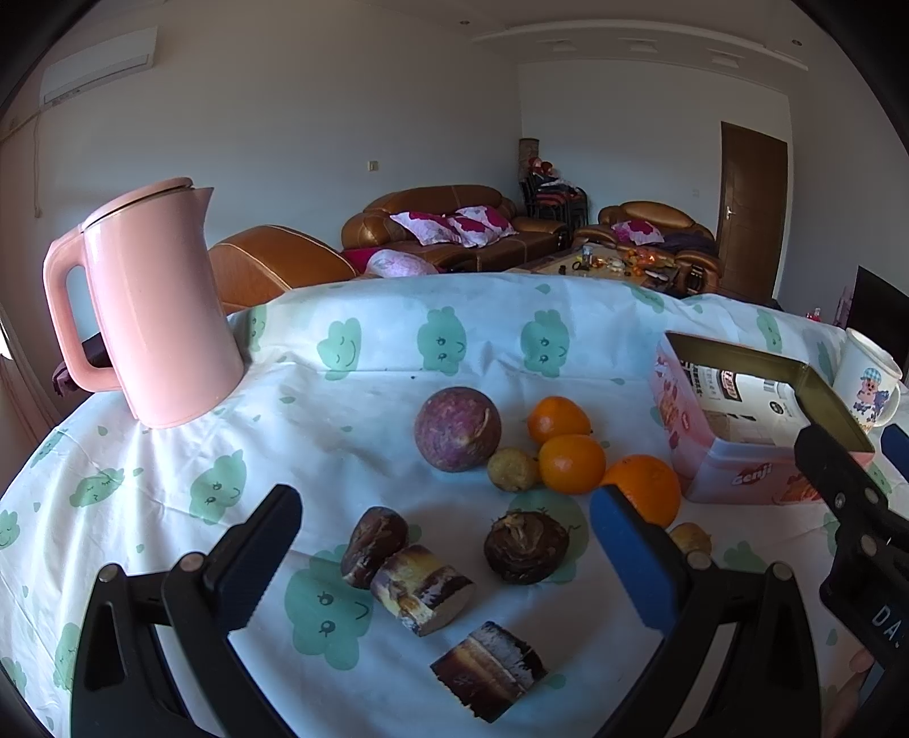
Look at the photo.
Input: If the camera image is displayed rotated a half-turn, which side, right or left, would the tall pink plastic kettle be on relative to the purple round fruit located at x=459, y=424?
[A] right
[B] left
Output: [A]
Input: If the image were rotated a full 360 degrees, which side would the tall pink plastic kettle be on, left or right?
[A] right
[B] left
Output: [B]
